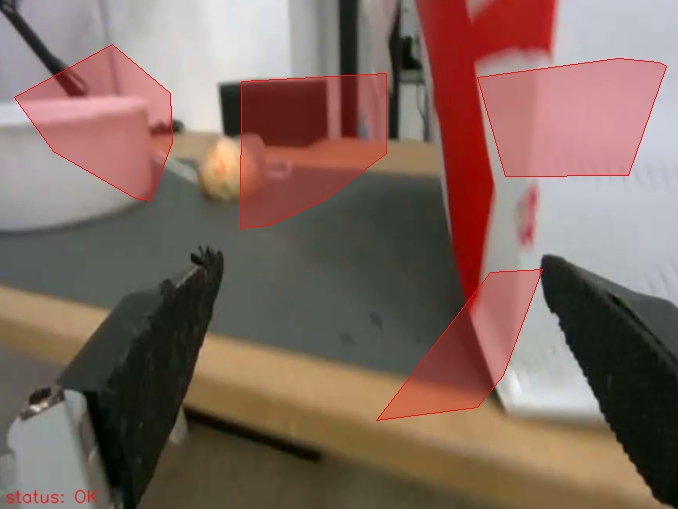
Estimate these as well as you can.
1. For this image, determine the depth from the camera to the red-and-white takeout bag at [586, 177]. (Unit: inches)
about 6.5 in
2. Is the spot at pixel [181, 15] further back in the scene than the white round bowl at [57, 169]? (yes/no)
yes
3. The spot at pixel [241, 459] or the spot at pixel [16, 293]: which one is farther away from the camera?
the spot at pixel [241, 459]
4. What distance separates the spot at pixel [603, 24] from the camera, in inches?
about 6.0 in
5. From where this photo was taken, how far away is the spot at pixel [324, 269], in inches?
about 13.9 in
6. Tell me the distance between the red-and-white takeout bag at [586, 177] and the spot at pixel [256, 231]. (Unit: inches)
about 13.3 in
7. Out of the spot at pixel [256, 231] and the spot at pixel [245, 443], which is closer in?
the spot at pixel [256, 231]
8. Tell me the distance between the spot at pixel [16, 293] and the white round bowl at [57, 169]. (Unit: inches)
about 5.2 in
